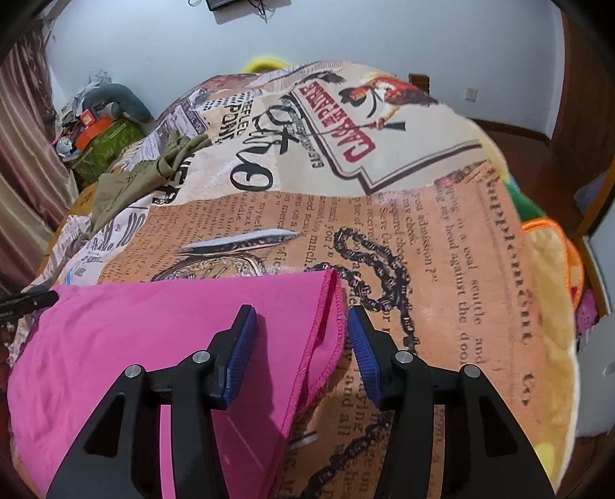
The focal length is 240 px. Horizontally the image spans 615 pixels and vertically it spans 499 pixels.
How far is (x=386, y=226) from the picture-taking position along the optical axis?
0.184 m

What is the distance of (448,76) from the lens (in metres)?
0.911

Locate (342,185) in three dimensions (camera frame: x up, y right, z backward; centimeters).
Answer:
(6.9, 4.2, -22.8)

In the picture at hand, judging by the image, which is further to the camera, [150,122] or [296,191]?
[150,122]

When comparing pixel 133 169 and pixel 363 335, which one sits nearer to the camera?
pixel 363 335

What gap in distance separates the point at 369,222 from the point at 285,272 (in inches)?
3.24

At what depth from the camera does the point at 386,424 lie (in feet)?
0.324

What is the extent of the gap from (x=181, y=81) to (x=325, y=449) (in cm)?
171.7

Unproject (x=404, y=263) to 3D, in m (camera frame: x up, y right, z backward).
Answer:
(-0.007, 0.075, -0.160)

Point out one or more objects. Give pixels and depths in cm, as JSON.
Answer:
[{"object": "pink pants", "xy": [154, 337], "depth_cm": 13.2}]

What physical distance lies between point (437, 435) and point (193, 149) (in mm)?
442

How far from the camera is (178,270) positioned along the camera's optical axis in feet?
0.658

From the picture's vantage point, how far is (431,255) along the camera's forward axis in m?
0.158

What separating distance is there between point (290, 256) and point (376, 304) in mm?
71

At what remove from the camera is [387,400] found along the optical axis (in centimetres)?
6.4

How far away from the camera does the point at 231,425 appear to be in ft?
0.284

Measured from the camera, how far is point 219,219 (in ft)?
0.763

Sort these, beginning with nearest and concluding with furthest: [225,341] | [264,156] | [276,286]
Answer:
[225,341] < [276,286] < [264,156]
